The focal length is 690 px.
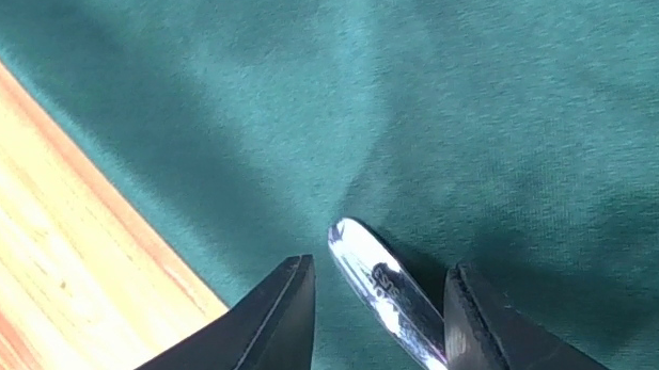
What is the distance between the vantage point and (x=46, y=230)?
231 millimetres

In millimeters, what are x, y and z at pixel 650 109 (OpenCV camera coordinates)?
(60, -14, 125)

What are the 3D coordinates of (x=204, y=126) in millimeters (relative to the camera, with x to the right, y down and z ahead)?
(-32, -15, 185)

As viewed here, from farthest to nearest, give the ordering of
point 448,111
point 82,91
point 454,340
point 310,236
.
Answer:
point 82,91
point 310,236
point 448,111
point 454,340

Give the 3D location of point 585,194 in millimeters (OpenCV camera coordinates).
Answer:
(51, 2, 133)

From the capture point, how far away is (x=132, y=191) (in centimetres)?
20.4

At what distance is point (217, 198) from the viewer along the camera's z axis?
186 millimetres

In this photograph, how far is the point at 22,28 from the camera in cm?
22.0

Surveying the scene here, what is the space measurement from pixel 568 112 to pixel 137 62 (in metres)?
0.120

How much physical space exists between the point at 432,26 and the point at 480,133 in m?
0.025

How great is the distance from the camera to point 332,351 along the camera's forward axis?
171 millimetres

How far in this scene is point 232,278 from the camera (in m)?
0.186

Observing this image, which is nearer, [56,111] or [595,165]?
[595,165]

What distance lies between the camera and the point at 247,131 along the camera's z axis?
17.7cm

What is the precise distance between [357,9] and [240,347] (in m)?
0.088

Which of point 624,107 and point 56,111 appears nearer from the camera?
point 624,107

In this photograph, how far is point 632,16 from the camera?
0.408ft

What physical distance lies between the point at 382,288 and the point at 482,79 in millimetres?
50

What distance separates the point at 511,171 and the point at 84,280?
145 mm

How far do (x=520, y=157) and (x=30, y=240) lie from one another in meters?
0.170

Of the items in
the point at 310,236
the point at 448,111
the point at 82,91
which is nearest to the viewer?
the point at 448,111

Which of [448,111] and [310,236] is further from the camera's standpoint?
[310,236]

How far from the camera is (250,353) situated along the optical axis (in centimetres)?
9.4
